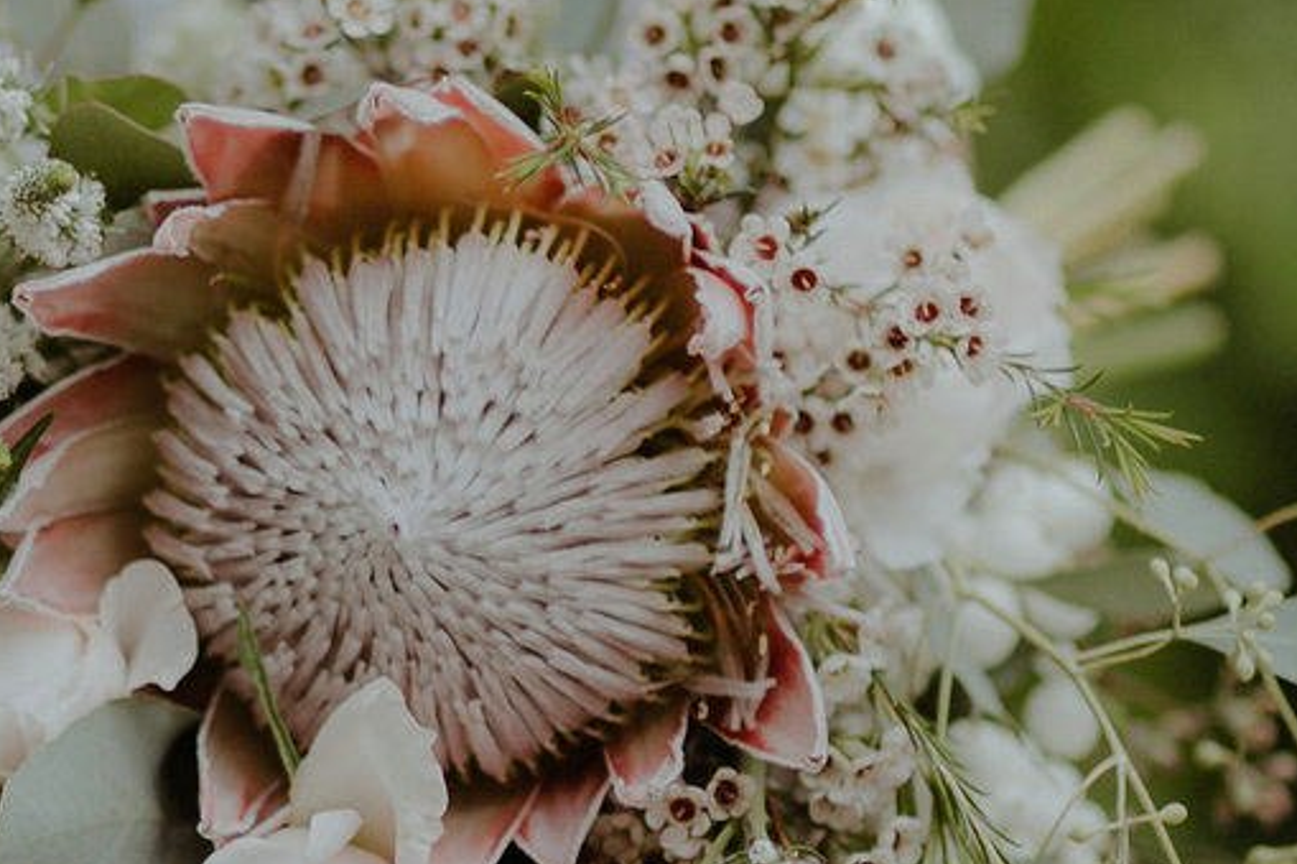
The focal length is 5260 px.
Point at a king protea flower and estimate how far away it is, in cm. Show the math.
Pixel: (442, 467)
Endpoints: (49, 273), (819, 697)
Span in the image = √((819 − 49)² + (697 − 273)²) = 879 px
Real span ≈ 14.9 cm
Depth = focal length × real span ÷ span in the image = 5260 × 14.9 ÷ 879 = 89.2 cm
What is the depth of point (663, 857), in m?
0.898
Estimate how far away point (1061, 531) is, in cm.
96.7
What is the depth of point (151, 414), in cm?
92.3
